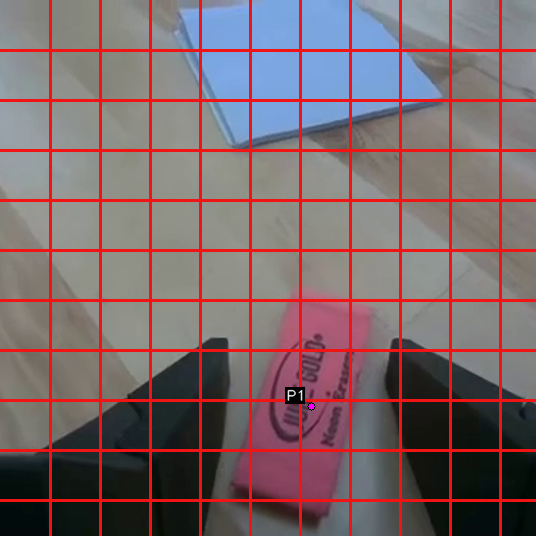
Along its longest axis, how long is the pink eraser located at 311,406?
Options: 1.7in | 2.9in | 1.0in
1.7in
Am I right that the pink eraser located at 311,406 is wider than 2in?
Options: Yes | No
No
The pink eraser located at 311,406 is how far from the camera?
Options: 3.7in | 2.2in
3.7in
